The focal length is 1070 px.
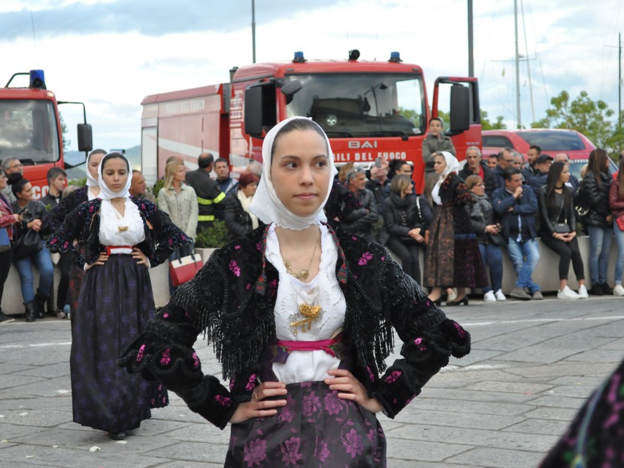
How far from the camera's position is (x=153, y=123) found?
2359cm

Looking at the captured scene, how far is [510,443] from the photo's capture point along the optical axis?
6318 mm

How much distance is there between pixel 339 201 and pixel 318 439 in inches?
261

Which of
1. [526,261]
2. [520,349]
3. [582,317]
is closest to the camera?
[520,349]

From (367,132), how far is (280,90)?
1492 mm

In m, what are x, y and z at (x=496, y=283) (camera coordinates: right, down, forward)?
(2.47, 0.66, 14.32)

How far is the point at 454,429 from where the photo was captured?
6780mm

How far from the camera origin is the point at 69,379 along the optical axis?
29.5 feet

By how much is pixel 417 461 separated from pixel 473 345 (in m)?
4.28

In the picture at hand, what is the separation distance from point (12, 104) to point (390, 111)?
5.98 m

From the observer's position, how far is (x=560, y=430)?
21.7 ft

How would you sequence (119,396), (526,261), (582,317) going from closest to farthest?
(119,396)
(582,317)
(526,261)

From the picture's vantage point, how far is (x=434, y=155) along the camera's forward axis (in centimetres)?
1448

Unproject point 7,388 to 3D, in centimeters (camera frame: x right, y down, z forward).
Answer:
(-246, 125, 860)

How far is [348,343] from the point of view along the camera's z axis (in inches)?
125

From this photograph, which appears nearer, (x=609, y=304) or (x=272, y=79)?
(x=609, y=304)

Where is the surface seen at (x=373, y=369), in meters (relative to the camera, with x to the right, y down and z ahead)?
(0.18, 0.40, 3.20)

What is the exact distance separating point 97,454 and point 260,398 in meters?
3.72

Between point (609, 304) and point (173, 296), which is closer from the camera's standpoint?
point (173, 296)

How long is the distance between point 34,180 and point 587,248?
8.31 m

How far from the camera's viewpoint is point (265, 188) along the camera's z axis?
316cm

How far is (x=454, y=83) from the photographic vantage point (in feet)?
54.5

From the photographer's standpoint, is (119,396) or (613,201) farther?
(613,201)
